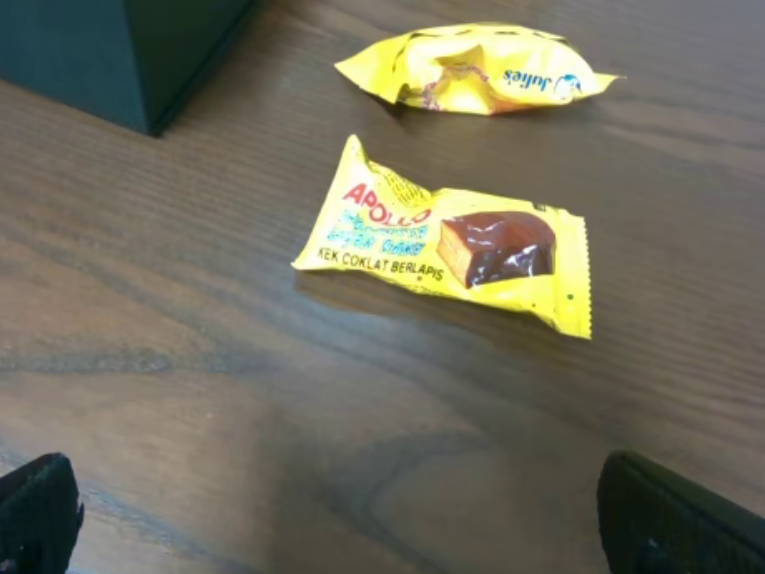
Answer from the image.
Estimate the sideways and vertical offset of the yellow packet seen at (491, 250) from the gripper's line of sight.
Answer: Right 2.3in / up 0.2in
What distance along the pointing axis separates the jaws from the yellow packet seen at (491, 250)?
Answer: About 4.5in
